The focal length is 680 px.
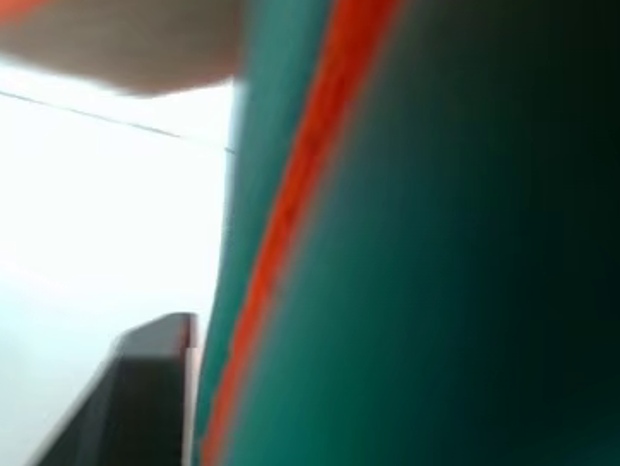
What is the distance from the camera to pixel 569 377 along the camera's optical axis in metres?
0.06

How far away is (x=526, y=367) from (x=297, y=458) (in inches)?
0.87

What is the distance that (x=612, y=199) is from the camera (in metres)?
0.05

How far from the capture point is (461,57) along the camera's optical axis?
0.05 metres

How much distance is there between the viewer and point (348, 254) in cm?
5.8

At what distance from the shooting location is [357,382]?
0.06 m

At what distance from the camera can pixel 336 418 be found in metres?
0.06

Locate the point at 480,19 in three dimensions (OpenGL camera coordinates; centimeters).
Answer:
(1.2, 1.5, -5.0)

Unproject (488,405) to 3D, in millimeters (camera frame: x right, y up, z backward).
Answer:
(15, -14, -58)

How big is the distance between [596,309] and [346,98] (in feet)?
0.08

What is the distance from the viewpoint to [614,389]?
56 mm

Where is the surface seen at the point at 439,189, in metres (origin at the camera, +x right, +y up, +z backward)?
(0.010, 0.003, -0.053)

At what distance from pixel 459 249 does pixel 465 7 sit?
0.02m

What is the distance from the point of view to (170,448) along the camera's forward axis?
0.07 meters

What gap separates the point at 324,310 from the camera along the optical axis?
0.199 ft
